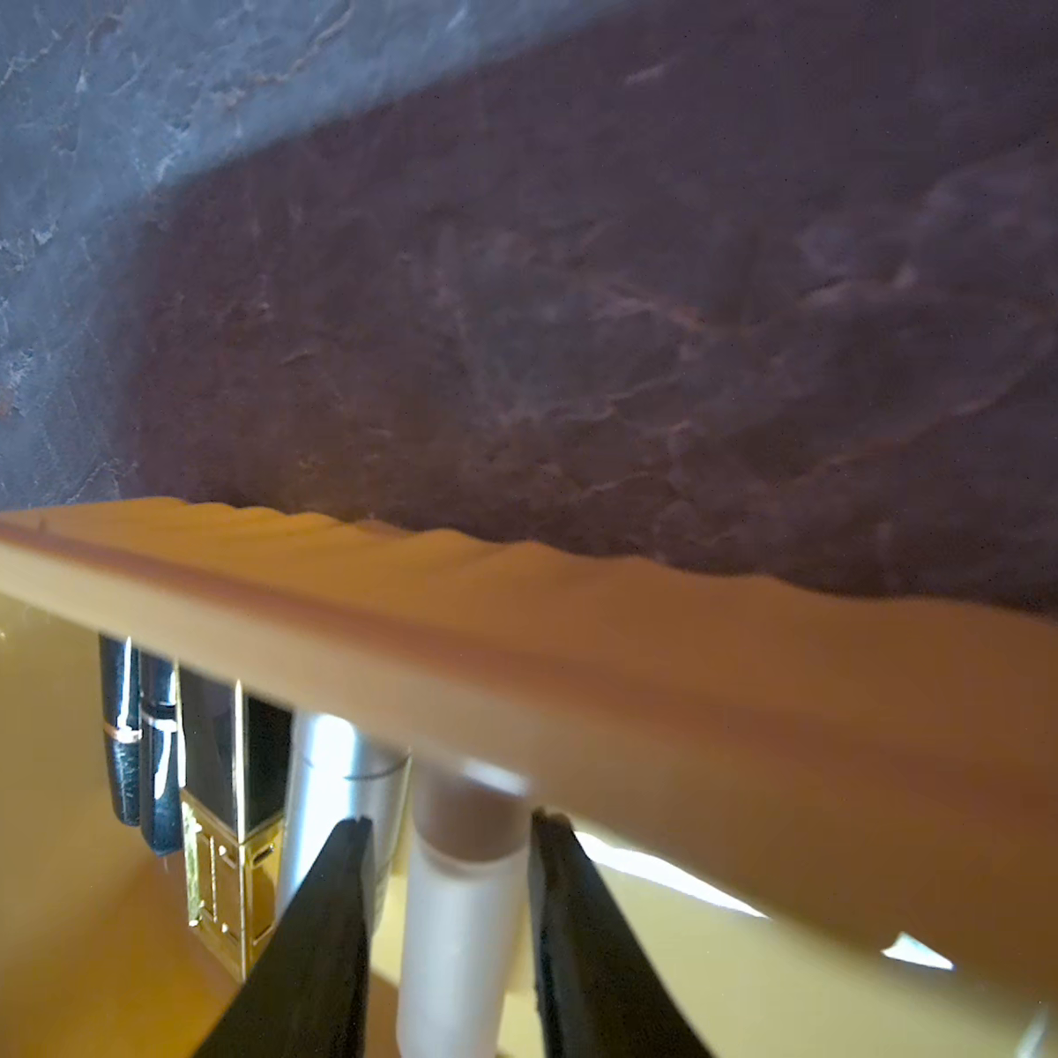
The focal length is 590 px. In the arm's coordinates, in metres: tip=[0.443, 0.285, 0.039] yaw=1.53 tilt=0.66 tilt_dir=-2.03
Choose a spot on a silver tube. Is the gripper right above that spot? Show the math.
Silver tube: at (333, 778)
Spot straight below the gripper: (452, 850)
Error right in the image ≈ -0.023 m
Error up in the image ≈ 0.005 m
Image right, in the arm's axes = (cos(yaw), sin(yaw)) = (cos(1.53), sin(1.53)) = (0.041, 0.999)
Image up, in the arm's axes = (-sin(yaw), cos(yaw)) = (-0.999, 0.041)
Move = error right * image right + error up * image up = -0.023 * (0.041, 0.999) + 0.005 * (-0.999, 0.041) = (-0.006, -0.023) m
Target = tip + move = (0.443, 0.285) + (-0.006, -0.023) = (0.437, 0.262) m
Distance to move = sqrt((-0.006)^2 + (-0.023)^2) = 0.024 m
Lined up (within 0.02 m)? 0.024 >= 0.02, so no
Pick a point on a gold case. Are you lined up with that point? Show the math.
Gold case: at (232, 880)
Spot straight below the gripper: (452, 850)
Error right in the image ≈ -0.055 m
Error up in the image ≈ -0.030 m
Image right, in the arm's axes = (cos(yaw), sin(yaw)) = (cos(1.53), sin(1.53)) = (0.041, 0.999)
Image up, in the arm's axes = (-sin(yaw), cos(yaw)) = (-0.999, 0.041)
Move = error right * image right + error up * image up = -0.055 * (0.041, 0.999) + (-0.030) * (-0.999, 0.041) = (0.028, -0.056) m
Target = tip + move = (0.443, 0.285) + (0.028, -0.056) = (0.471, 0.229) m
Distance to move = sqrt(0.028^2 + (-0.056)^2) = 0.063 m
Lined up (within 0.02 m)? 0.063 >= 0.02, so no
